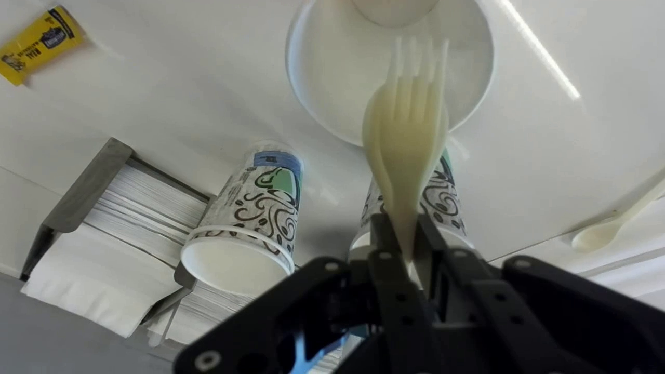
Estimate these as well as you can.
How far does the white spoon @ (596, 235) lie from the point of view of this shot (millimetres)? ~382 mm
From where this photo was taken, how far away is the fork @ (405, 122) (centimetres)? ~17.6 cm
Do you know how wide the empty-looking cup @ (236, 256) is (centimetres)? ~7.3 cm
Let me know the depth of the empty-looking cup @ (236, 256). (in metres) ~0.291 m
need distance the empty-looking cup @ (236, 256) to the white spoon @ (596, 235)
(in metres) ~0.349 m
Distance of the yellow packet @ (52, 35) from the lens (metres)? ~0.297 m
